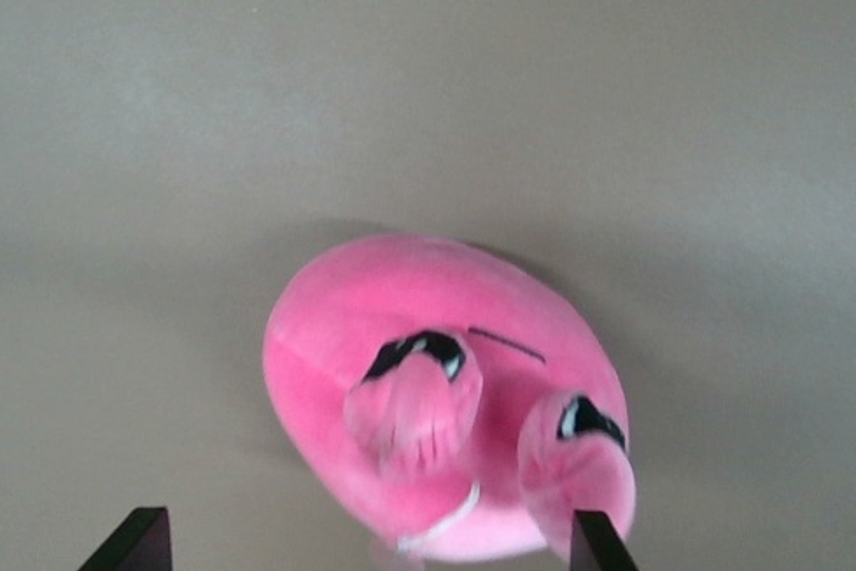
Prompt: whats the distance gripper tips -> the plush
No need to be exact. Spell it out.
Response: Seven centimetres

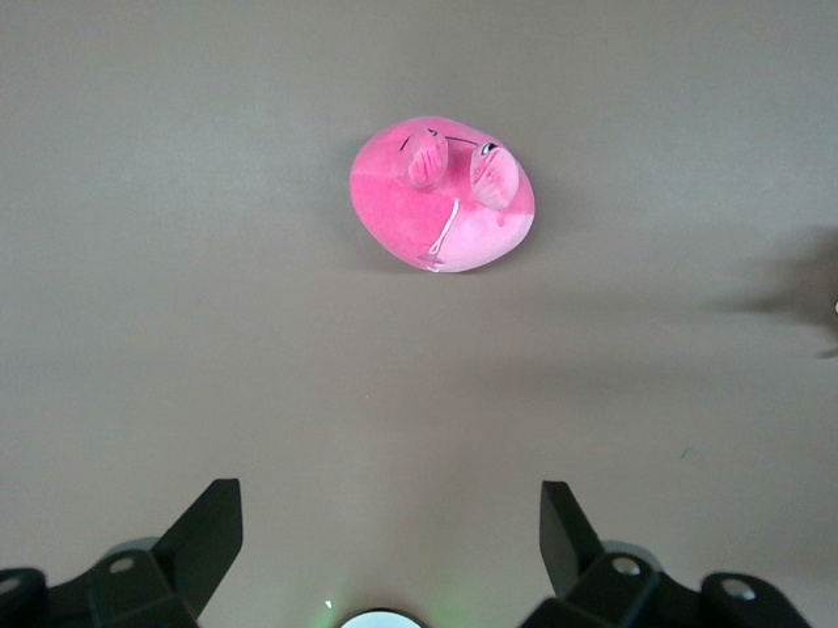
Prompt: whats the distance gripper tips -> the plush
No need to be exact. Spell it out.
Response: Thirty-four centimetres

